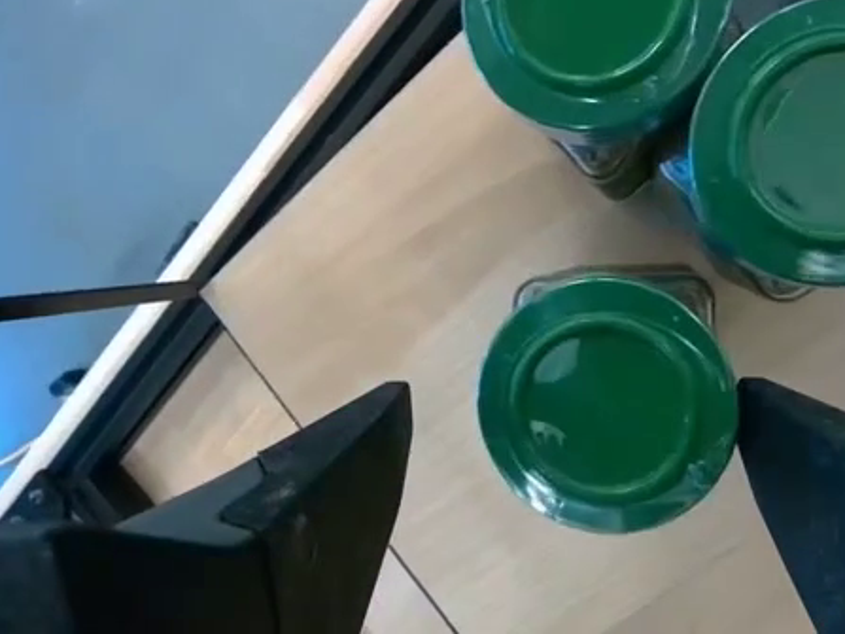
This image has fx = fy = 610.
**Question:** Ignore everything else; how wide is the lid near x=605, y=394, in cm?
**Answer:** Around 4.1 centimetres, I'd say.

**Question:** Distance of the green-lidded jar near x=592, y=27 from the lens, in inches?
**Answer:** Roughly 3.8 inches from the viewpoint.

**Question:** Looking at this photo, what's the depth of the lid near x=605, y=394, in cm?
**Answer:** Somewhere near 9.7 centimetres.

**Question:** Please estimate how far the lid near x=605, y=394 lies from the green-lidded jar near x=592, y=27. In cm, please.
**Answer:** Around 5.8 centimetres.

